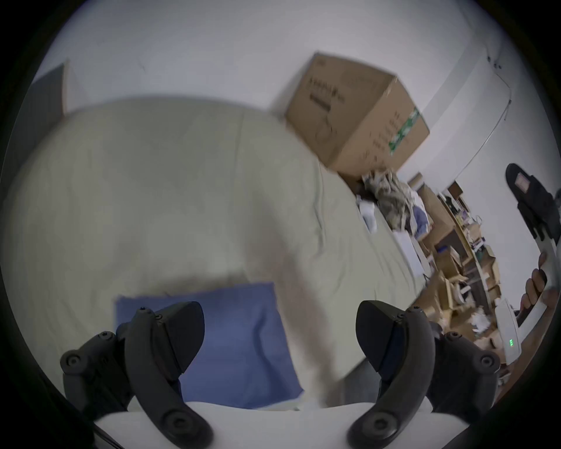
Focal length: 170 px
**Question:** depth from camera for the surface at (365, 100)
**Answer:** 46.4 centimetres

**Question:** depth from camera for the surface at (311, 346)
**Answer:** 22.9 centimetres

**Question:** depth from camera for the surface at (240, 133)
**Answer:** 54.0 centimetres

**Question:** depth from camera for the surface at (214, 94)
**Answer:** 69.5 centimetres

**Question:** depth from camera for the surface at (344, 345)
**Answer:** 24.8 centimetres

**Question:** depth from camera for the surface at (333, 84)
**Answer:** 57.8 centimetres

